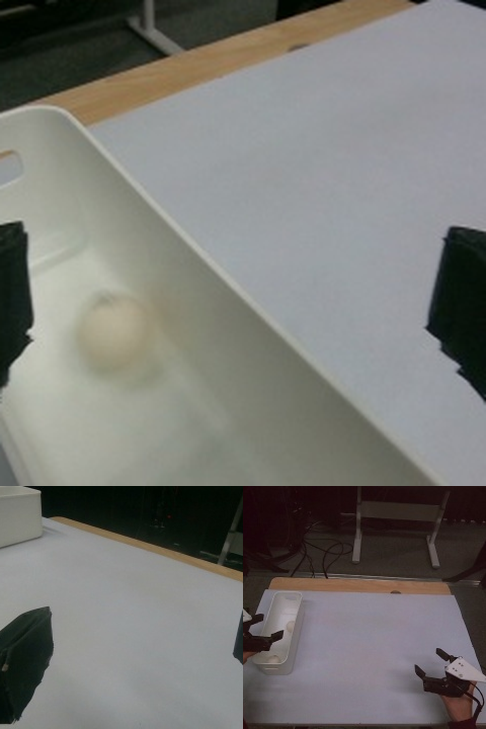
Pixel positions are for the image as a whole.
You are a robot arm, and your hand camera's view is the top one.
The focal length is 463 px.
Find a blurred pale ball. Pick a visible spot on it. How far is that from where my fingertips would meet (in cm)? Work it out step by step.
Where the fingertips would meet: pixel (228, 263), depth ≈ 11.4 cm
Blurred pale ball: pixel (113, 329), depth ≈ 25.0 cm
Forward = object depth − fingertip depth = 25.0 − 11.4 = 13.6 cm
Right of the fingertips ≈ -5.1 cm
Down from the fingertips ≈ 4.5 cm
Straight-line distance = √(forward² + right² + down²) = √(13.6² + (-5.1)² + 4.5²) = 15.2 cm
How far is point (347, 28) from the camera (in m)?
0.61
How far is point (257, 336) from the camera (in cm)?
17.5
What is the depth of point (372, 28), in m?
0.56
